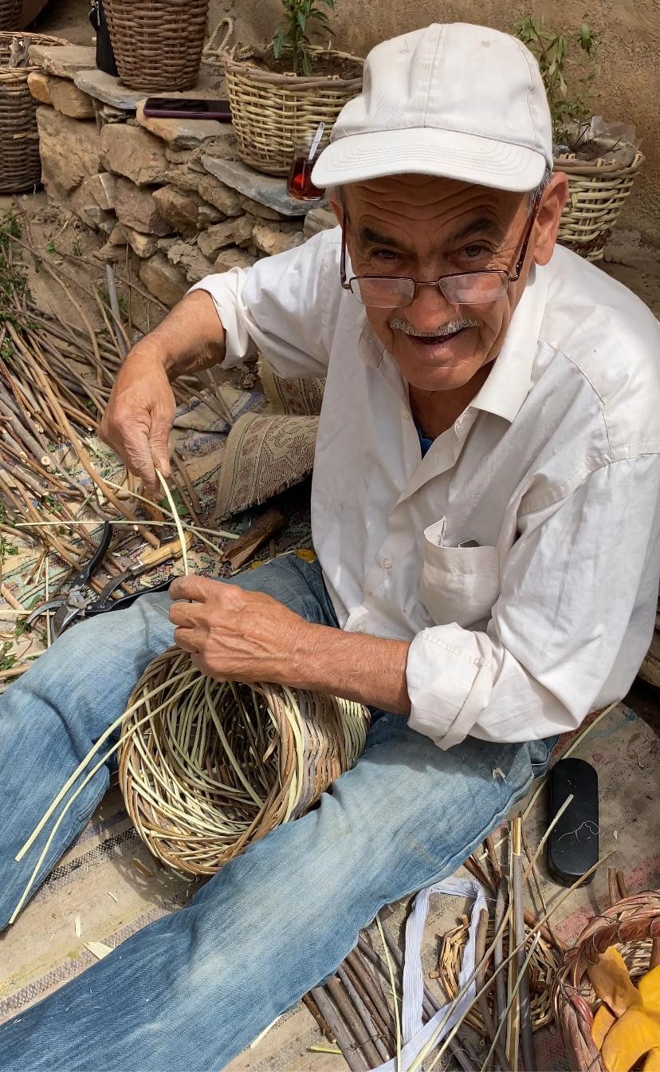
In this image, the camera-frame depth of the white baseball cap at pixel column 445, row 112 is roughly 94 centimetres.
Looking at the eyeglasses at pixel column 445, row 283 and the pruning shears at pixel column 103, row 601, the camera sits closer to the eyeglasses.
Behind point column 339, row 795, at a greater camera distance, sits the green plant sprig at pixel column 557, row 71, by 30 centimetres.
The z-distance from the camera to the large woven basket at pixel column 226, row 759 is 124 centimetres.
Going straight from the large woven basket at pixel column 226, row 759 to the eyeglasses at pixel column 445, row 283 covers 53 centimetres.
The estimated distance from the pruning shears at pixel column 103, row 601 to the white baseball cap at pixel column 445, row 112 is 72 centimetres.
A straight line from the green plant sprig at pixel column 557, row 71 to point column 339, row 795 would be 86 centimetres long.
